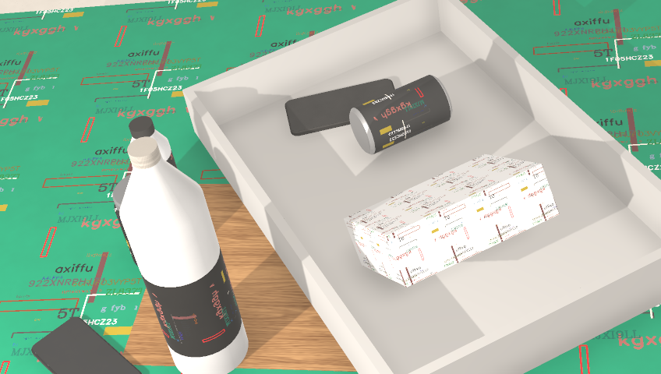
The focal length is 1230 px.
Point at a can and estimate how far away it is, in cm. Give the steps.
Position in the image: (401, 114)
Edges: (354, 134), (447, 94)
Size in pixels = √((447 - 354)² + (134 - 94)²) = 101 px
Real size ≈ 13.1 cm
Depth = focal length · real size / size in pixels = 1230 · 13.1 / 101 = 159.5 cm
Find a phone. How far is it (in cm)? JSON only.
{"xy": [331, 107], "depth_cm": 168.3}
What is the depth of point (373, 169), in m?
1.589
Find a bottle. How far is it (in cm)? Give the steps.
Position in the image: (182, 264)
Edges: (140, 269), (218, 245)
Size in pixels = √((218 - 140)² + (269 - 245)²) = 82 px
Real size ≈ 8.4 cm
Depth = focal length · real size / size in pixels = 1230 · 8.4 / 82 = 126.0 cm
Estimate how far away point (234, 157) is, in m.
1.536
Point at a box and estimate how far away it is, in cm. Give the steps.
Position in the image: (451, 217)
Edges: (359, 260), (545, 175)
Size in pixels = √((545 - 359)² + (260 - 175)²) = 205 px
Real size ≈ 24.2 cm
Depth = focal length · real size / size in pixels = 1230 · 24.2 / 205 = 145.2 cm
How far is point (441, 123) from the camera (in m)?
1.616
